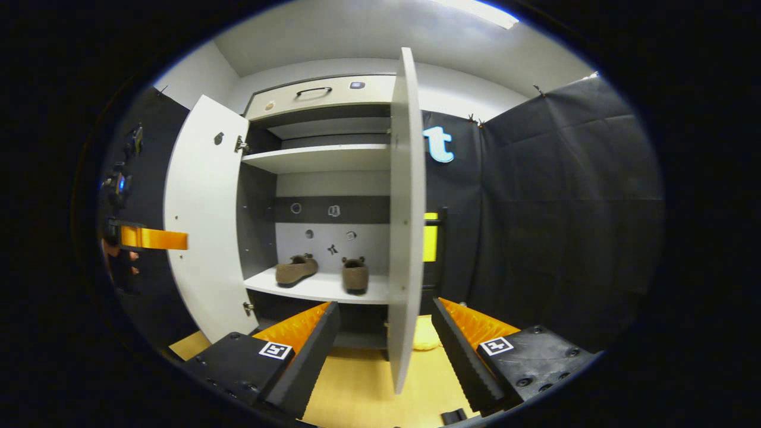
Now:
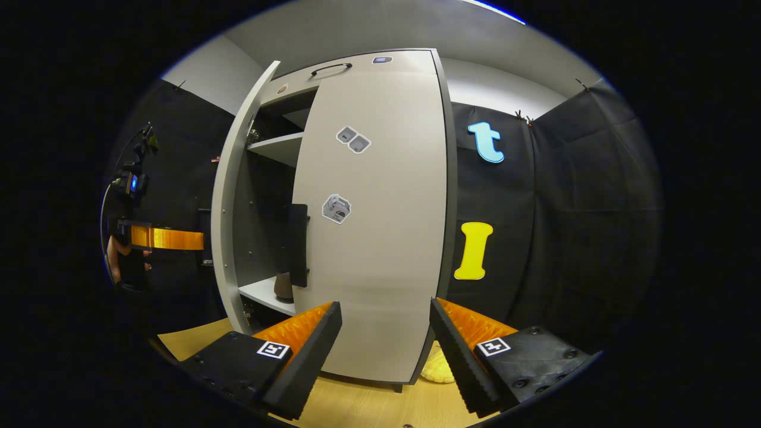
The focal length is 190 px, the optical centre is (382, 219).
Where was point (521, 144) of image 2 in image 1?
[470, 145]
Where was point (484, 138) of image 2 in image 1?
[436, 141]
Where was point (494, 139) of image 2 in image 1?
[446, 141]
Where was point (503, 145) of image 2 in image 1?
[453, 146]
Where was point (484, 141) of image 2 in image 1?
[436, 143]
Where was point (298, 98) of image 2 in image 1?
[284, 116]
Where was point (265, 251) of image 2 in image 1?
[258, 248]
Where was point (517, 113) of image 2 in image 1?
[470, 116]
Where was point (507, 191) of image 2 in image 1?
[456, 186]
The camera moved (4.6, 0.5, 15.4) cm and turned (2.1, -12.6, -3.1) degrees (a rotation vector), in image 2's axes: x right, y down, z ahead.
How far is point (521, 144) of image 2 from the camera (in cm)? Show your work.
In image 1: (470, 145)
Lens distortion: too large to triangulate
Depth by eye ~ 81.2 cm
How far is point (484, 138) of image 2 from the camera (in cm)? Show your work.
In image 1: (436, 141)
Lens distortion: too large to triangulate
Depth by eye ~ 84.0 cm
